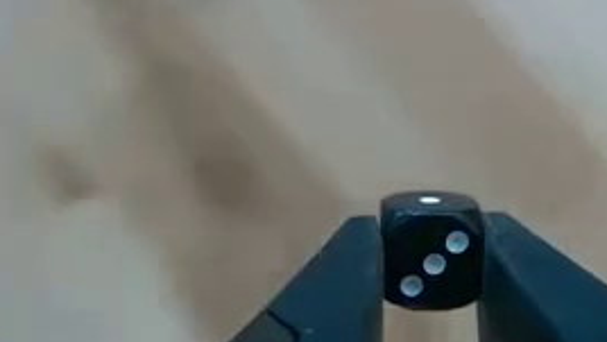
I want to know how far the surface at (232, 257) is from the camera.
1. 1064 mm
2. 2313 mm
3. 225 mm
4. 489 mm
3
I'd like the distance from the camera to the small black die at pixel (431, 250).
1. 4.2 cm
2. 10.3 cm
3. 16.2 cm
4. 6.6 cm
2
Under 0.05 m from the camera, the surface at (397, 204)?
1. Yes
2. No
2
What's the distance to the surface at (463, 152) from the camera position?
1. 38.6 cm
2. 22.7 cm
2
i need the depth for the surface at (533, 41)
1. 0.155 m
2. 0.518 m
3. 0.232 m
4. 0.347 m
3
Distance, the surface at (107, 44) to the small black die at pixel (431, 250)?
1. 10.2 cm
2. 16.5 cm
2
